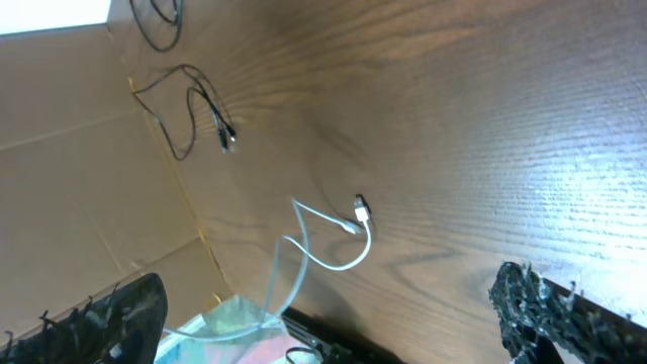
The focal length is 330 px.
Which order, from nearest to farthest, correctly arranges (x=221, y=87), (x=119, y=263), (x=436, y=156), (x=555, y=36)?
(x=555, y=36)
(x=436, y=156)
(x=221, y=87)
(x=119, y=263)

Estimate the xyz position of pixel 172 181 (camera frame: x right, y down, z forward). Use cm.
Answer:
(-40.7, 0.3, 90.0)

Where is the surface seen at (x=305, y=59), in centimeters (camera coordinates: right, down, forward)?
(-1.5, -12.7, 34.4)

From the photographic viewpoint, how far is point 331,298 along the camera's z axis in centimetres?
53.0

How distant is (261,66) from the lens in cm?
40.6

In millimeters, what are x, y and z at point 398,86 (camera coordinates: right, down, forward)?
(66, -79, 277)

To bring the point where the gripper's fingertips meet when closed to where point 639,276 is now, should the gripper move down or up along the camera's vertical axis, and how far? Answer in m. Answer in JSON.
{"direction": "down", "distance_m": 0.026}

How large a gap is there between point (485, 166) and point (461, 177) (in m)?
0.023

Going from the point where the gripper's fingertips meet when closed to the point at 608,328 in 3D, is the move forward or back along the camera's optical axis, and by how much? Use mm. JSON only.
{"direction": "back", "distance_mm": 31}

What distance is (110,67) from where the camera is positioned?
816 mm

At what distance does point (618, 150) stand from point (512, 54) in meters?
0.083

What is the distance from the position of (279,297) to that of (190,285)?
358 millimetres

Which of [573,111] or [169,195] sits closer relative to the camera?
[573,111]

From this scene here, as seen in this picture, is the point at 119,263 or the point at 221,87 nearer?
the point at 221,87

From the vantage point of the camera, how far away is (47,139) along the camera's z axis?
2.412 ft

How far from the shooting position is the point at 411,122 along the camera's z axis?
28.2cm

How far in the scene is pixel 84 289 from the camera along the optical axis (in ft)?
2.530

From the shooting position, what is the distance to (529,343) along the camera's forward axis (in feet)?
0.263

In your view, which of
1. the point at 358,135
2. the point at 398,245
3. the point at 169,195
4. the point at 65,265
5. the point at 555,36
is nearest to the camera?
the point at 555,36

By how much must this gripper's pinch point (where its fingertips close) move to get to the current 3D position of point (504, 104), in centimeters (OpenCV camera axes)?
(12.6, -8.6, 12.7)

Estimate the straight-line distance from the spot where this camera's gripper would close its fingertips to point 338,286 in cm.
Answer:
42.1

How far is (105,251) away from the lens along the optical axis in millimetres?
799

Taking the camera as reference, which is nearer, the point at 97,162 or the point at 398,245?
the point at 398,245

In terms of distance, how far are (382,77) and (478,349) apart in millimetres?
291

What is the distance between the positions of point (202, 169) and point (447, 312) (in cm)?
56.7

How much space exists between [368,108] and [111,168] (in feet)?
2.477

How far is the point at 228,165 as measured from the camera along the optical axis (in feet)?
1.985
